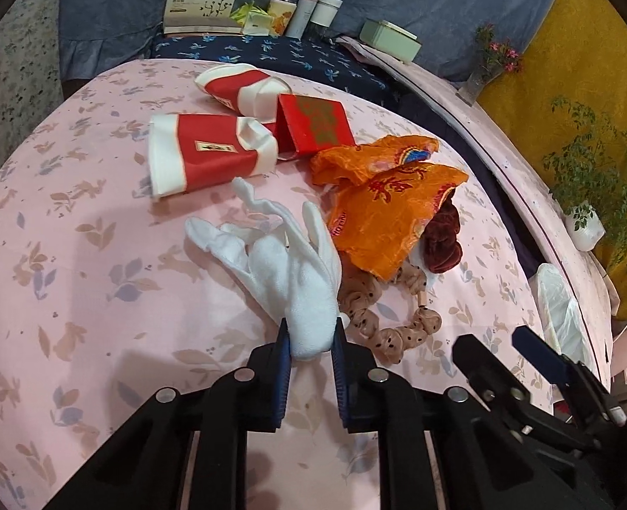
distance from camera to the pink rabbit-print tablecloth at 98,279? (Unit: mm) ~114 mm
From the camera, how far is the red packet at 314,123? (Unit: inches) ~8.1 in
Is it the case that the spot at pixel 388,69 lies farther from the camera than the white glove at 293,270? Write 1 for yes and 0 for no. 1
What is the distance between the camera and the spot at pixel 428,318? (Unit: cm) ~16.6 cm
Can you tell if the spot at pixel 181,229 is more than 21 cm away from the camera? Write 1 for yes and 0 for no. 0
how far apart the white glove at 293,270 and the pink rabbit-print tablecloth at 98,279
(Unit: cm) ~11.7 cm
